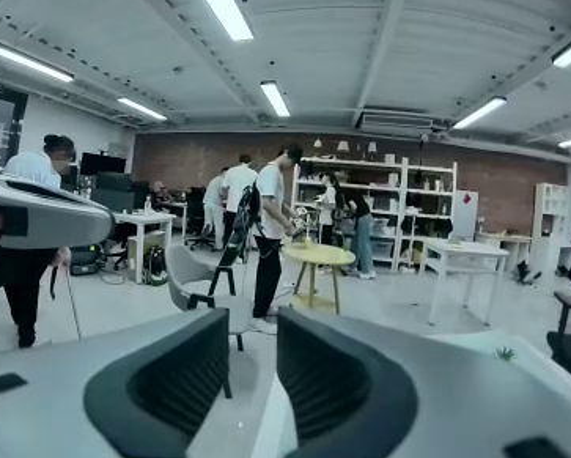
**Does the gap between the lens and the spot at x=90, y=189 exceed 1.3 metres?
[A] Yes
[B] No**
A

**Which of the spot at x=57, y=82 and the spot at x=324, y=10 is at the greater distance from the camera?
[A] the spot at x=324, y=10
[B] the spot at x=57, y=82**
B

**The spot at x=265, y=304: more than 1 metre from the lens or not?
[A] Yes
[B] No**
A

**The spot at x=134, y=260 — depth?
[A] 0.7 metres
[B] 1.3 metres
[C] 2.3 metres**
C

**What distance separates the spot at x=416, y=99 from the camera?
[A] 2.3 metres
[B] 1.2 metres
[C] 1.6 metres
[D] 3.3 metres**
D

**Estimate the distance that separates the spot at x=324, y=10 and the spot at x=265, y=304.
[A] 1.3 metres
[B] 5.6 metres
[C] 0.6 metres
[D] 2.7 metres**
D

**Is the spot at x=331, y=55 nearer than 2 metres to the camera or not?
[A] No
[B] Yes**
A

